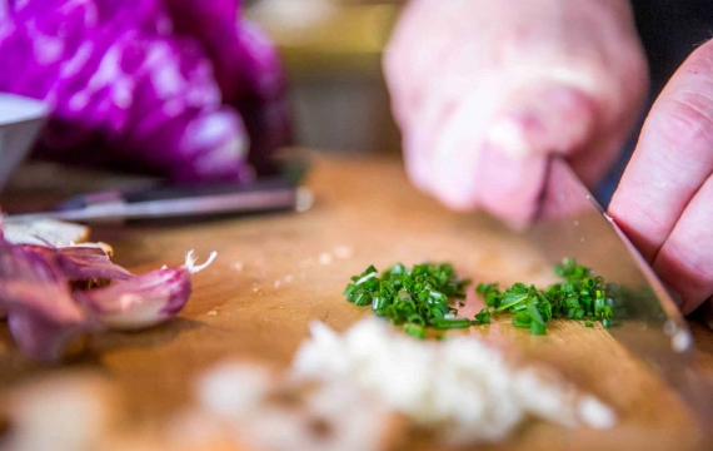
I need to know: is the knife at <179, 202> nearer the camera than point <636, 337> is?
No.
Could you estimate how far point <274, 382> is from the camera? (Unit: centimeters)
29.1 cm.
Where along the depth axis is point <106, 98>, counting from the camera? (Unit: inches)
17.9 in.
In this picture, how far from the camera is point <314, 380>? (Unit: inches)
11.4 in.
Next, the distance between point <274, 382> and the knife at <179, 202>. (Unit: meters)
0.159 m.
